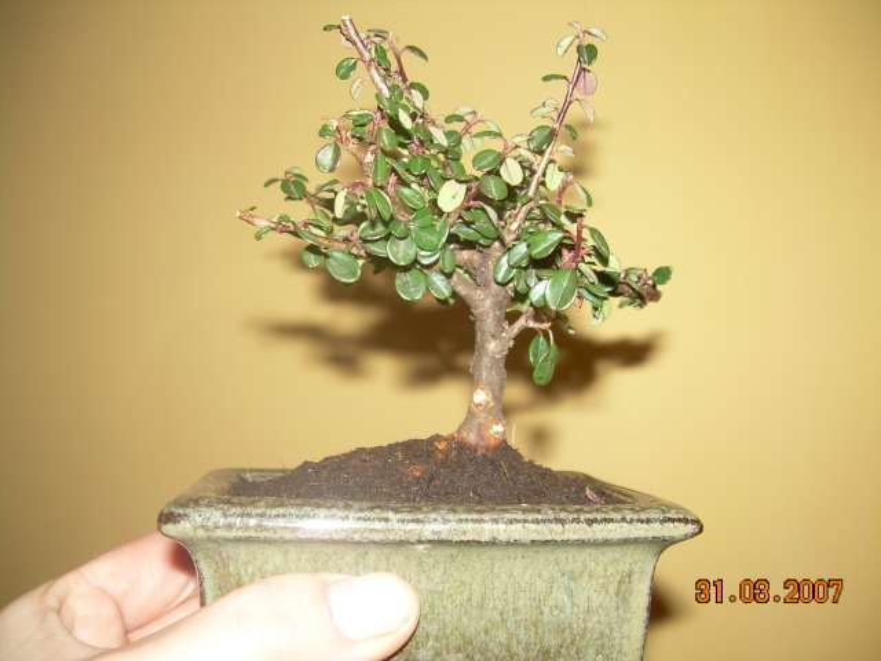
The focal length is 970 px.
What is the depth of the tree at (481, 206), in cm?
25.0
